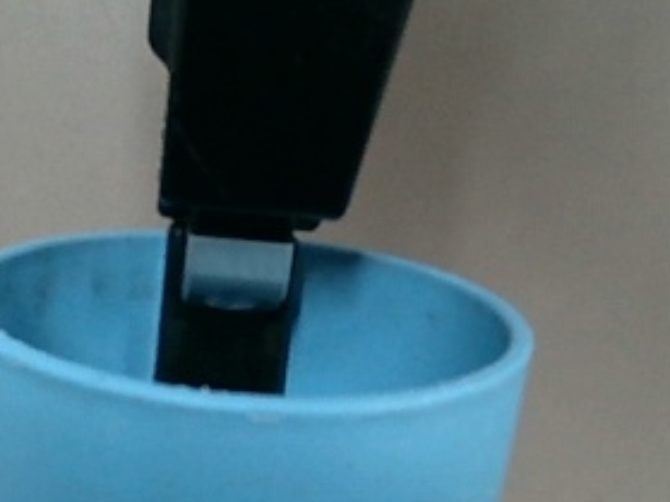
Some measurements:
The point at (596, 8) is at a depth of four hundred fifty-two millimetres.
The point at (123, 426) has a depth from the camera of ninety-one millimetres.
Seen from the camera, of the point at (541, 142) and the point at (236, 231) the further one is the point at (541, 142).
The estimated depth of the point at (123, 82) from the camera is four hundred thirty millimetres.
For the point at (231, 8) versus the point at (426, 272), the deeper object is the point at (426, 272).
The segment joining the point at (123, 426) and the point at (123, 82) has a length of three hundred sixty-one millimetres.
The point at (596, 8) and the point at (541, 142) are sixty-nine millimetres apart.
